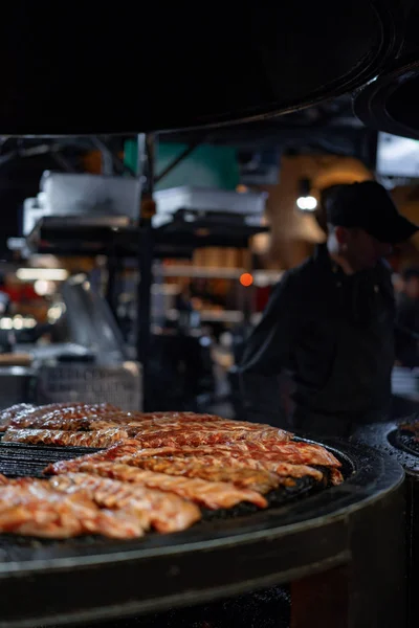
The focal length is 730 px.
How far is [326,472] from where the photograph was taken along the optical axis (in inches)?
111

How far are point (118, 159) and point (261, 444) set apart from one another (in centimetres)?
546

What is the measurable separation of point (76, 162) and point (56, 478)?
7.85 m

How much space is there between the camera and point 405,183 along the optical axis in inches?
377

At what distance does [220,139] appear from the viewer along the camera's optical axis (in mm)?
8484

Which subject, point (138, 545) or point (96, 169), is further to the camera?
point (96, 169)

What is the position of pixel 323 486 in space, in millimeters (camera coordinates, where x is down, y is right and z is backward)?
(622, 411, -2641)

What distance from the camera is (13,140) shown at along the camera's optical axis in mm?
8570

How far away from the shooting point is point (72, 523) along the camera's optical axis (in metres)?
2.05

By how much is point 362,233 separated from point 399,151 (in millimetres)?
2946

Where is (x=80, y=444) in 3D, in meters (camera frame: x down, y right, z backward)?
(0.58, -0.57, -3.23)

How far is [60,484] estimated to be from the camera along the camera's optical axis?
2.40m

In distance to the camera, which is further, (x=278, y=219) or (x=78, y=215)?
(x=278, y=219)

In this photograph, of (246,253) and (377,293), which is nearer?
(377,293)

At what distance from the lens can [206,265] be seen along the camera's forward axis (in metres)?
16.6

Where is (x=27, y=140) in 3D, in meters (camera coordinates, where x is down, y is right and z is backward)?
(-2.27, -2.38, -9.59)

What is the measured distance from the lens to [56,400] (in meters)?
7.04

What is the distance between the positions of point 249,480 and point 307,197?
3925 millimetres

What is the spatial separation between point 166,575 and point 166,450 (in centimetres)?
107

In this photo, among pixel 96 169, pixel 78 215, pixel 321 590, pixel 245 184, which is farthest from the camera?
pixel 96 169

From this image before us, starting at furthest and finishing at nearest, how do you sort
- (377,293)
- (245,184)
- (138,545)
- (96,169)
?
(96,169)
(245,184)
(377,293)
(138,545)

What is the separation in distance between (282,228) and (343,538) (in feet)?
48.3

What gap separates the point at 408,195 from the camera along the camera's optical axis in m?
15.3
